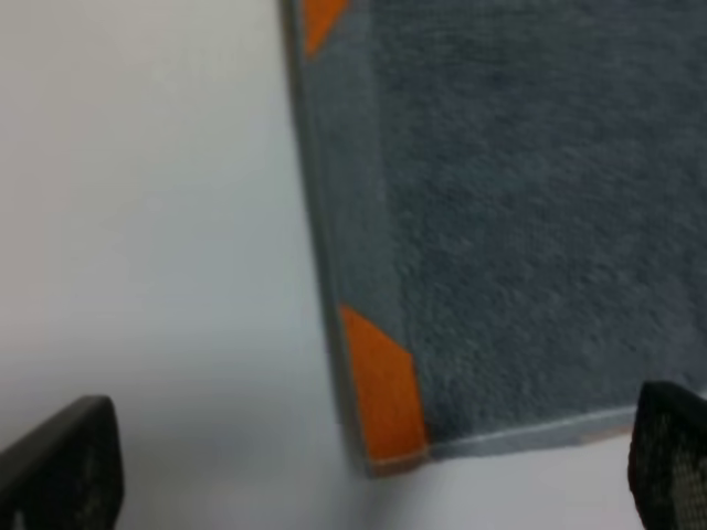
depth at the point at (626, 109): 17.7cm.
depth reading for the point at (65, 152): 15.3cm.
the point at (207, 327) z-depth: 17.1cm.
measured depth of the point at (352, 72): 15.9cm.
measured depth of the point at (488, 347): 18.4cm.
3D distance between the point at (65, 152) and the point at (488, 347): 11.6cm.
